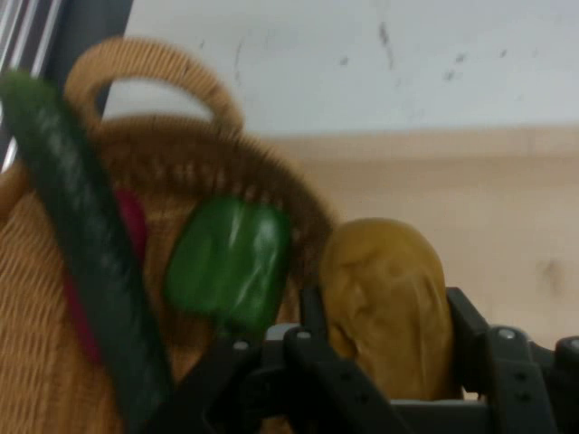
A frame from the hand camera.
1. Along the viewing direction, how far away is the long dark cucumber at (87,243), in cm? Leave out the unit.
29.3
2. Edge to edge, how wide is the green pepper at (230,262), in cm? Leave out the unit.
6.7
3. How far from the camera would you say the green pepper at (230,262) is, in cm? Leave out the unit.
30.5
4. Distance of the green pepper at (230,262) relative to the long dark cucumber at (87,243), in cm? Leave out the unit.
7.6
